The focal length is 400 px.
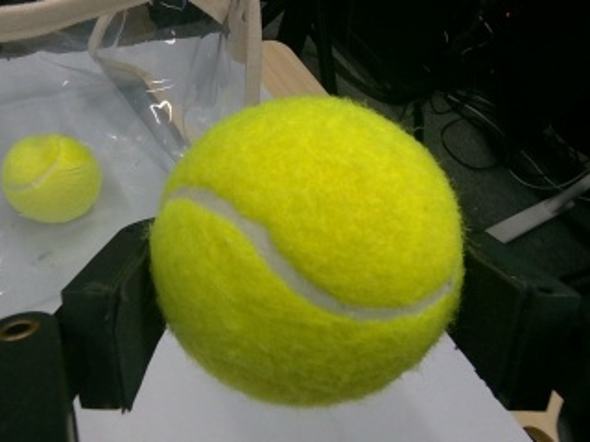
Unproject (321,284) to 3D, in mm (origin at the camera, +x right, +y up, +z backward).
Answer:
(4, -10, -61)

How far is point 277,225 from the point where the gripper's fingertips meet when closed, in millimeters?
51

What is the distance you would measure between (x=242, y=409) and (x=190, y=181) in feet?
0.811

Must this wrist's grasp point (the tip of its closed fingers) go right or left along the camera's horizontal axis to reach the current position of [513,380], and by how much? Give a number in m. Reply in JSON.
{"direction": "right", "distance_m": 0.039}

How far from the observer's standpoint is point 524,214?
1463 millimetres

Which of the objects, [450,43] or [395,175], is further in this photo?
[450,43]

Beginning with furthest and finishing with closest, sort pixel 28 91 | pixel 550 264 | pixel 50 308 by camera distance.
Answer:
pixel 550 264 → pixel 28 91 → pixel 50 308

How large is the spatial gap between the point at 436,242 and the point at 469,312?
0.028 m

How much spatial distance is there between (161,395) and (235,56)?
0.232 m

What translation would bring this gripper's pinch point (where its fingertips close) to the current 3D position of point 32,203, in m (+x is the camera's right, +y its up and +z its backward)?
(-0.182, 0.018, -0.150)

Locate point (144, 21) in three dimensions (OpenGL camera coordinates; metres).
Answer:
(-0.156, 0.207, -0.402)

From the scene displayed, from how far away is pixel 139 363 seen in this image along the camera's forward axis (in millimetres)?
75

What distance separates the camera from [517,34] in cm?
153.5

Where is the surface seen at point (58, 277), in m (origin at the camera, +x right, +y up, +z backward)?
(-0.175, -0.042, -0.282)

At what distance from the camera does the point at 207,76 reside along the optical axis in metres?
0.325

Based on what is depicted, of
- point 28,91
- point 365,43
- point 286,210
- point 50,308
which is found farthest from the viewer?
point 365,43

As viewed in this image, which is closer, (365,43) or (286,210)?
(286,210)

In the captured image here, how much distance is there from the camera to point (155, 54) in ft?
1.425

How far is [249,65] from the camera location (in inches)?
9.70

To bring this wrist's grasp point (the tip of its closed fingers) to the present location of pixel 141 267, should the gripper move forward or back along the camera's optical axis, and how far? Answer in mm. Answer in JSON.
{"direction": "back", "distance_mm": 38}

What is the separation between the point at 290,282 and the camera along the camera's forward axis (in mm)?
62

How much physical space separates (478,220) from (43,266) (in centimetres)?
139.6

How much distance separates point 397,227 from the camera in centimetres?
6.4

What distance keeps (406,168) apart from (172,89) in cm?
39.4

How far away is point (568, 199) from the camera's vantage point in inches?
57.04

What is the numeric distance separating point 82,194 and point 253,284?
0.262 meters

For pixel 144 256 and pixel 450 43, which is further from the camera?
pixel 450 43
